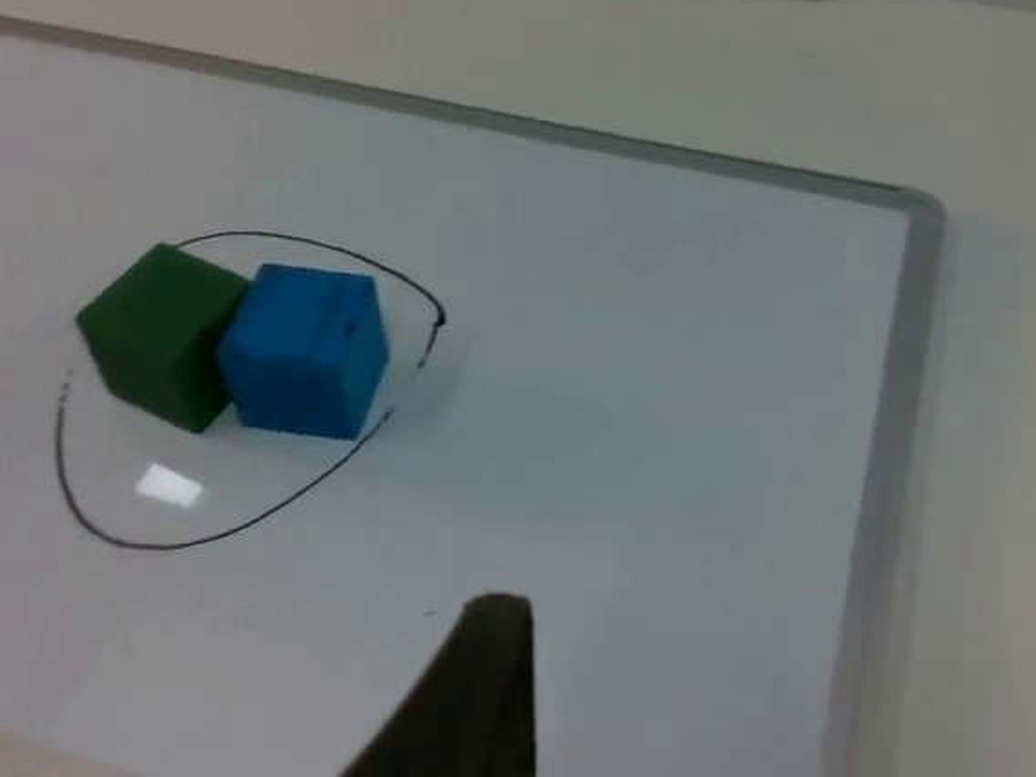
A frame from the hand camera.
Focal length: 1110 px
Q1. Test: the solid blue cube @ (305, 347) width greater than 9.9 cm?
A1. Nope

Q2. From the camera, how far is the solid blue cube @ (305, 347)? Round it. Tell me briefly.
A2. I'd estimate 43 cm.

